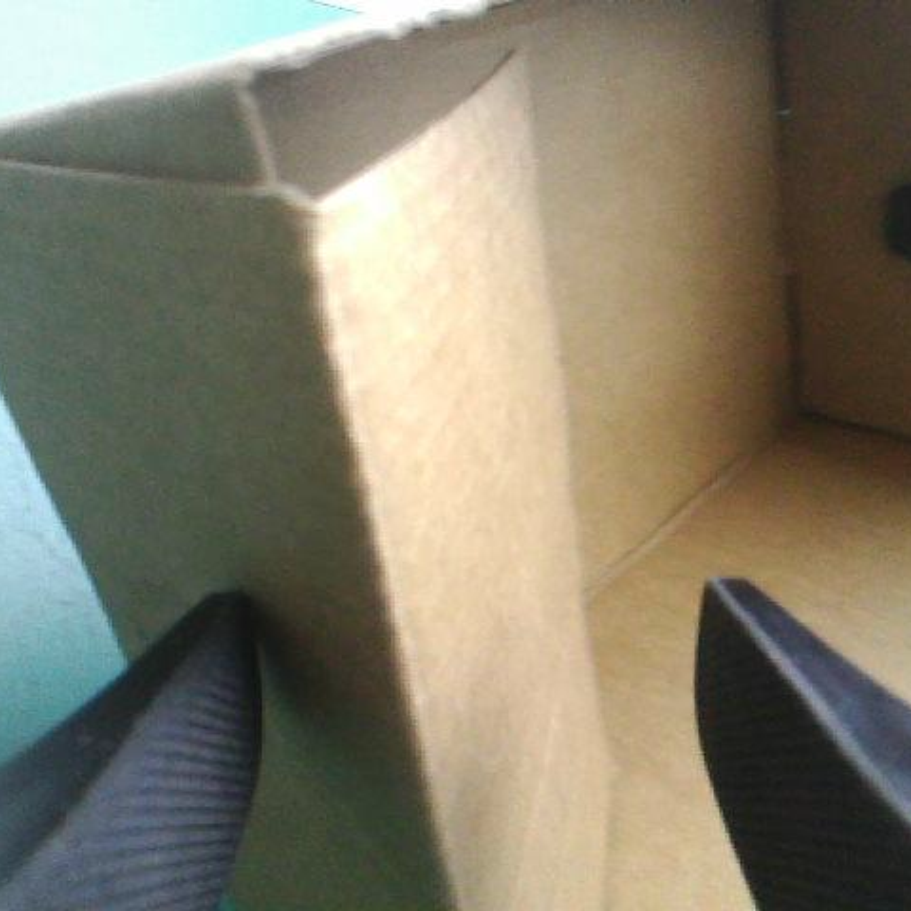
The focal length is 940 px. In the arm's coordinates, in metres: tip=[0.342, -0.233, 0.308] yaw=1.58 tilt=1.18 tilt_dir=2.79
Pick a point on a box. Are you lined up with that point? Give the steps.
Box: at (353, 283)
Where the gripper would land if lowered vertically: (483, 655)
Offset right in the image ≈ -0.043 m
Offset up in the image ≈ 0.013 m
Image right, in the arm's axes = (cos(yaw), sin(yaw)) = (cos(1.58), sin(1.58)) = (-0.009, 1.000)
Image up, in the arm's axes = (-sin(yaw), cos(yaw)) = (-1.000, -0.009)
Move = offset right × image right + offset up × image up = -0.043 × (-0.009, 1.000) + 0.013 × (-1.000, -0.009) = (-0.013, -0.043) m
Goal = tip + move = (0.342, -0.233) + (-0.013, -0.043) = (0.329, -0.276) m
Distance to move = √((-0.013)² + (-0.043)²) = 0.045 m
Lined up (within 0.02 m)? 0.045 ≥ 0.02, so no
